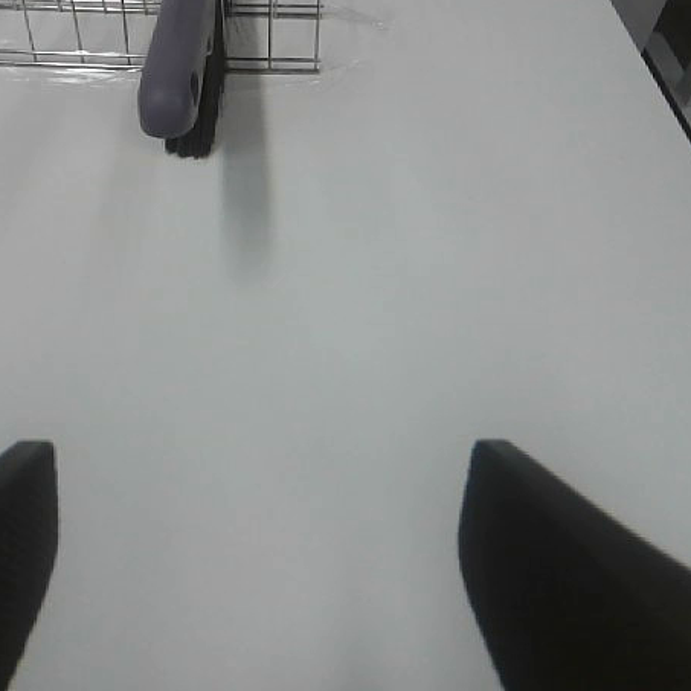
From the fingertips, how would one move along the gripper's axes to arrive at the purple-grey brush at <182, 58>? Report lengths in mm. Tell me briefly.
32 mm left, 48 mm up and 292 mm forward from the fingertips.
